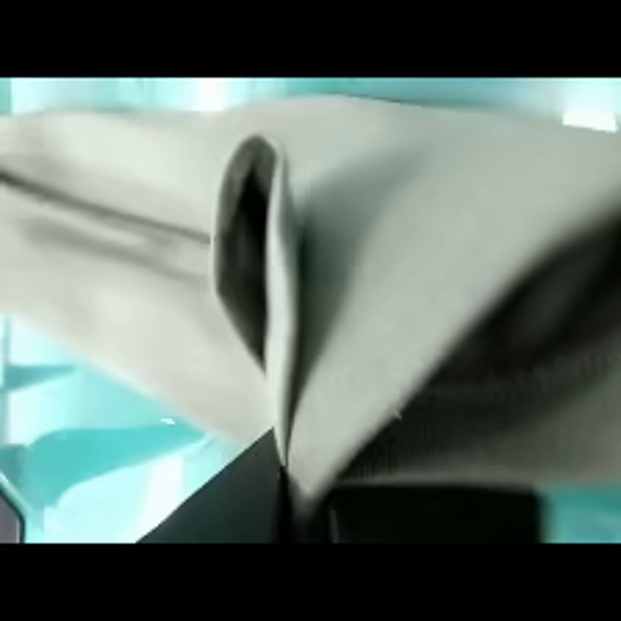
Q: How far does the camera sit from the point at (209, 522) in centimeters?
A: 11.1 cm
Q: i need the depth for the point at (209, 508)
Give it in centimeters.
A: 11.7 cm
Q: Estimate the distance between the camera and the point at (212, 497). Give it in centimeters.
A: 12.3 cm
Q: How distant is the point at (209, 508) from the point at (209, 522) in centimeters?
A: 0.6 cm
